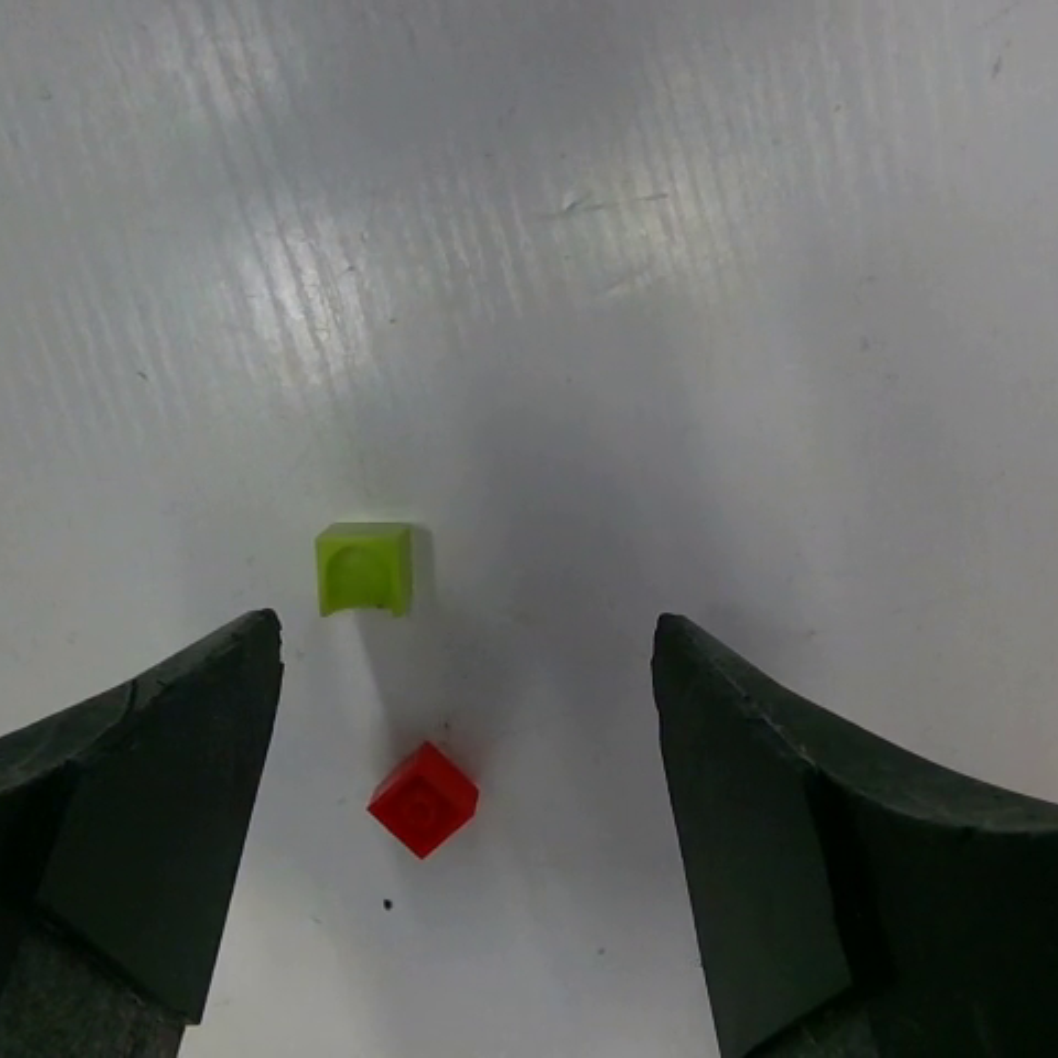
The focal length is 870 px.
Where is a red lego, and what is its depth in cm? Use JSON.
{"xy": [424, 803], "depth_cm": 17.8}
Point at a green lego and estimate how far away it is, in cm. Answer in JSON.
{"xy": [366, 556], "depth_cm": 16.5}
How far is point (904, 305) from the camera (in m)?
0.153
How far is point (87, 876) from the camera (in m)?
0.080
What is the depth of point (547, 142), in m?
0.153
